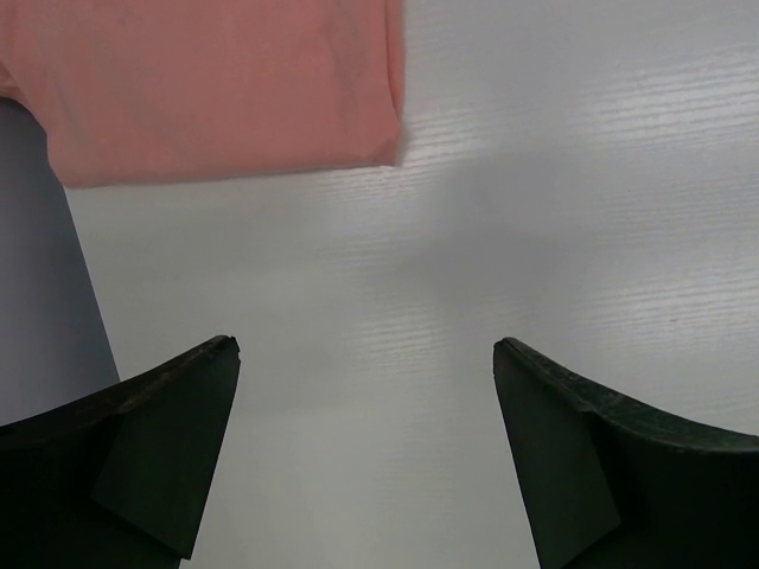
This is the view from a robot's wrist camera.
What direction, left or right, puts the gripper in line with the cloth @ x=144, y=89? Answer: The side of the gripper that the cloth @ x=144, y=89 is on is the left.
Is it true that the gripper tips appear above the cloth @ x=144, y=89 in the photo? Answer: No.
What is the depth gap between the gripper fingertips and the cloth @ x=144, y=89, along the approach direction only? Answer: Counting only the direction the gripper points, the cloth @ x=144, y=89 is ahead of the jaw tips by 6.0 inches.
